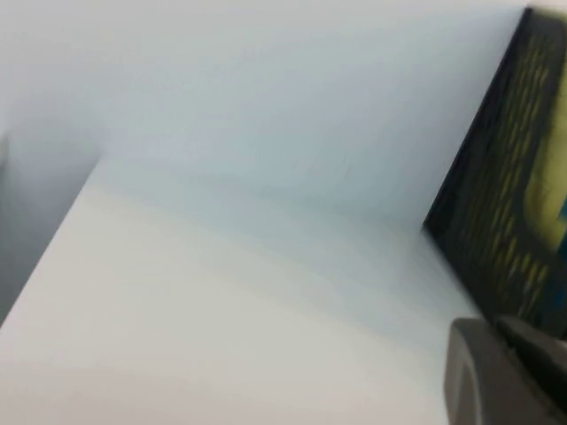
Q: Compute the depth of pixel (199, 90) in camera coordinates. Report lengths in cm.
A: ~56.3 centimetres.
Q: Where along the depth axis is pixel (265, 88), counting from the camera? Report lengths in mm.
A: ~564 millimetres.
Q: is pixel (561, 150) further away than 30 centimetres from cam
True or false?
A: True.
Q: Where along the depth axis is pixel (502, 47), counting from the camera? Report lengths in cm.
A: ~54.2 centimetres.
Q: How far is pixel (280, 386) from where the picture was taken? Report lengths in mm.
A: ~345 millimetres.
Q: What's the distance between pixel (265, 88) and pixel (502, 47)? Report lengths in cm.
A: ~24.3 centimetres.
